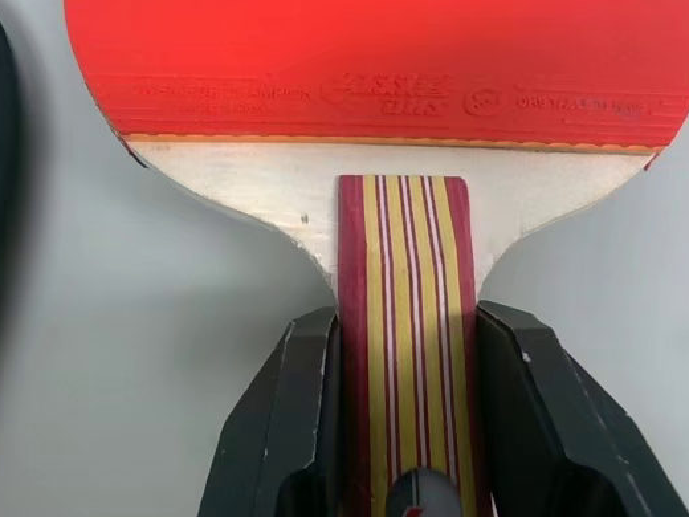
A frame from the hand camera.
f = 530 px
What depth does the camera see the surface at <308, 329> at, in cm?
8.3 centimeters

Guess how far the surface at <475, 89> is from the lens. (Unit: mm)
105 millimeters

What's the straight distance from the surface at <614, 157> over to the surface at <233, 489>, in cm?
9.6 centimeters

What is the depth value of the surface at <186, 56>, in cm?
10.1 centimeters

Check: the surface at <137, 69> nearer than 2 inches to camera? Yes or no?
no

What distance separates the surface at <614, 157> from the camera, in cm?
10.8 centimeters

